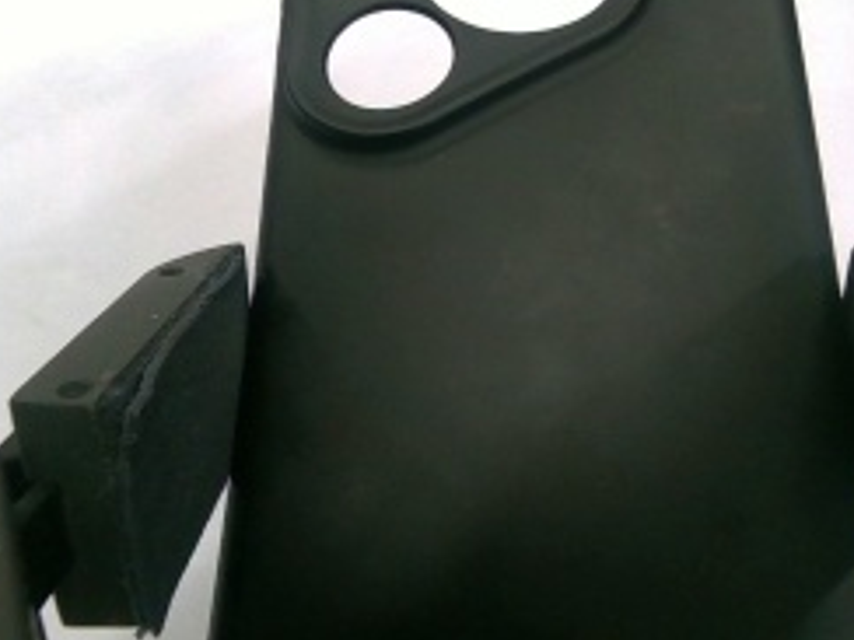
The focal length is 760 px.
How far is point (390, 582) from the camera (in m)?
0.076
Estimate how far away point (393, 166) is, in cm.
9.3
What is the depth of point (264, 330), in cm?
8.8
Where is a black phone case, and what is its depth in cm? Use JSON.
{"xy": [554, 508], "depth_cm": 7.8}
